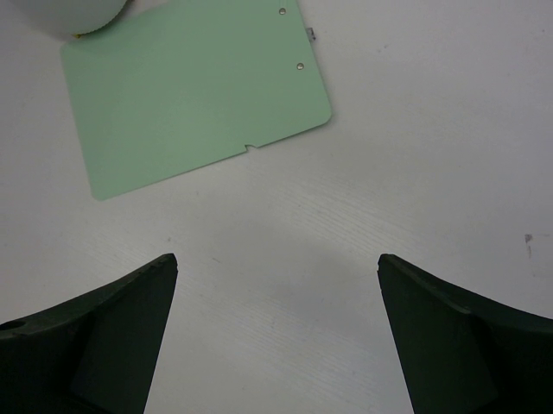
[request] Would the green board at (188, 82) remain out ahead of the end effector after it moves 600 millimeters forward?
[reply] No.
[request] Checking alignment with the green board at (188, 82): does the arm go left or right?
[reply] Left.
